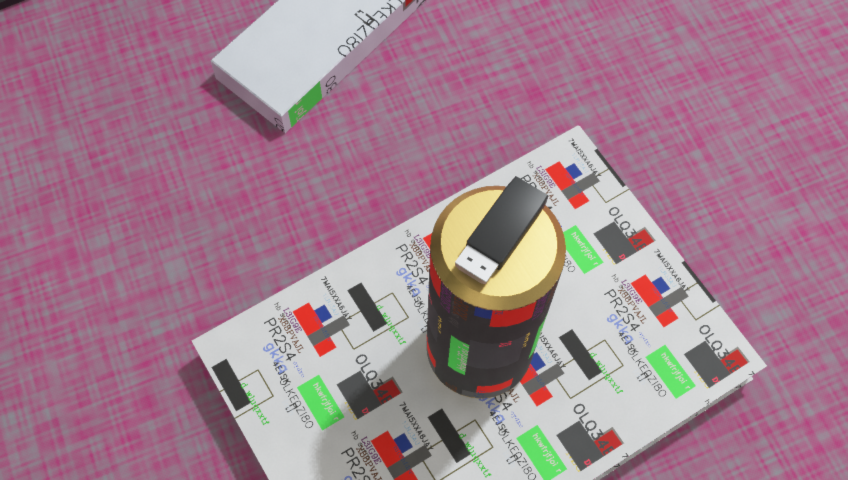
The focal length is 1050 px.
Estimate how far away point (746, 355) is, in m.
0.529
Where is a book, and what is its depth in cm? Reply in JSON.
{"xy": [581, 390], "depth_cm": 52.0}
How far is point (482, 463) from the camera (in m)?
0.505
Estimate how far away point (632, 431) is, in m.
0.512
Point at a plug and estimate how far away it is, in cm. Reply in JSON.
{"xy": [501, 230], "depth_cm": 39.9}
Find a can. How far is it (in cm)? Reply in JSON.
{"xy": [492, 313], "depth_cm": 40.3}
